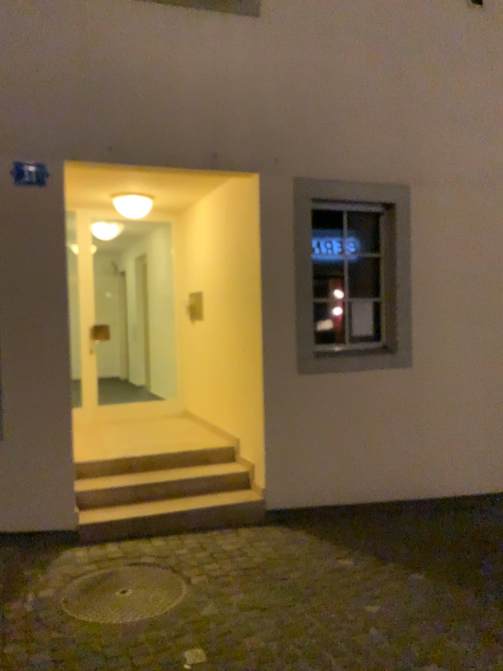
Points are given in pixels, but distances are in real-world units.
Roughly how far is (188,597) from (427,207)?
3612 millimetres

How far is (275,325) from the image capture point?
4398 mm

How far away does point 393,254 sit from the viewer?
16.0ft

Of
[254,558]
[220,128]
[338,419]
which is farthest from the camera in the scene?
[338,419]

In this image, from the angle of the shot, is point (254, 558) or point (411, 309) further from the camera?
point (411, 309)

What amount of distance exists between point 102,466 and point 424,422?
2.74 m

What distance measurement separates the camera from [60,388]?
385cm

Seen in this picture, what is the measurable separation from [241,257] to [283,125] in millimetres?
1055

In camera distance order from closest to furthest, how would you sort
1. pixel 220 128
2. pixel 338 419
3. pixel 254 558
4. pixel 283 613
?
pixel 283 613 → pixel 254 558 → pixel 220 128 → pixel 338 419

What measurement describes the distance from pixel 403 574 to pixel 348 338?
1996mm

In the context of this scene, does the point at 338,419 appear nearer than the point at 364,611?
No

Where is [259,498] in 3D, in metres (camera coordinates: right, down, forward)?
(0.07, 1.32, 4.38)

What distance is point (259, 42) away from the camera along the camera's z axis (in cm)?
430

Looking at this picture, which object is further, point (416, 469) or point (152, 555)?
point (416, 469)

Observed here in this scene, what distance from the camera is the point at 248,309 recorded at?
4395 mm

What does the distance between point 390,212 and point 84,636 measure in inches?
151

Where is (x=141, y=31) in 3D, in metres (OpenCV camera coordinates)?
(-0.77, -2.10, 4.00)

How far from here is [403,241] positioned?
15.9 feet

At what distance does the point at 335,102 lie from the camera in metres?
4.54

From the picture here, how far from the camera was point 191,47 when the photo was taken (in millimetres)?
4125

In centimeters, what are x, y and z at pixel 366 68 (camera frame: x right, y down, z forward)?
(95, -213, 463)

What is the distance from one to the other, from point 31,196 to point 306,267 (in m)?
2.07

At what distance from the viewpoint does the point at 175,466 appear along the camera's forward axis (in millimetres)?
4523
